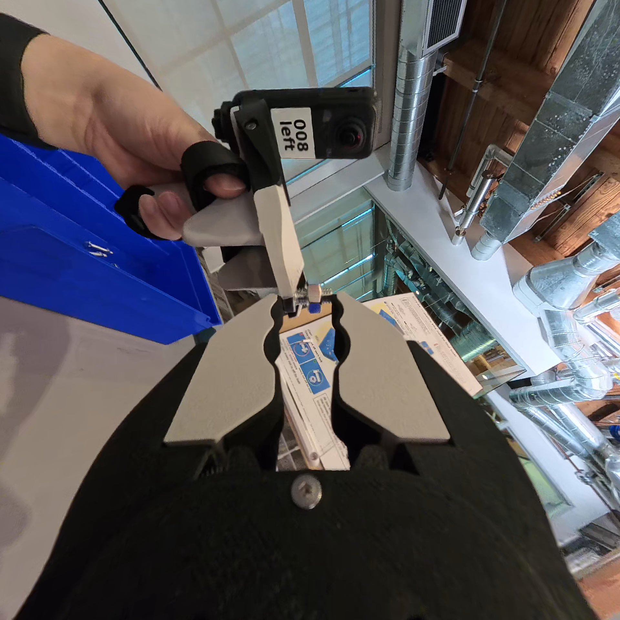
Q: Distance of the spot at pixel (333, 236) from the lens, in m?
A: 4.882
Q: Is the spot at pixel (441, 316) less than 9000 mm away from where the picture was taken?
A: Yes.
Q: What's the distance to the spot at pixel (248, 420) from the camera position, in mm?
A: 68
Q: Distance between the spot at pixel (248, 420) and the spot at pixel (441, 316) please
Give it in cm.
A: 489.6
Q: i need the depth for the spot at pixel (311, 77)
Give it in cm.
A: 261.1
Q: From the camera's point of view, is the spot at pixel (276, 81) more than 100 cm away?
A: Yes.
